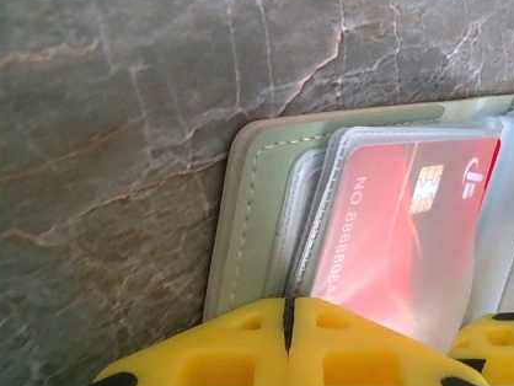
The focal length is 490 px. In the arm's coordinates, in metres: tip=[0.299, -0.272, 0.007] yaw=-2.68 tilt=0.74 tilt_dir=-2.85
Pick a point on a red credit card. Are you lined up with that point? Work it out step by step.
Red credit card: at (410, 226)
Going straight down, the gripper lands at: (264, 302)
Offset right in the image ≈ 0.034 m
Offset up in the image ≈ 0.005 m
Image right, in the arm's axes = (cos(yaw), sin(yaw)) = (cos(-2.68), sin(-2.68)) = (-0.895, -0.445)
Image up, in the arm's axes = (-sin(yaw), cos(yaw)) = (0.445, -0.895)
Move = offset right × image right + offset up × image up = 0.034 × (-0.895, -0.445) + 0.005 × (0.445, -0.895) = (-0.028, -0.020) m
Target = tip + move = (0.299, -0.272) + (-0.028, -0.020) = (0.271, -0.292) m
Length of the move = √((-0.028)² + (-0.020)²) = 0.034 m
Lined up (within 0.02 m)? 0.034 ≥ 0.02, so no
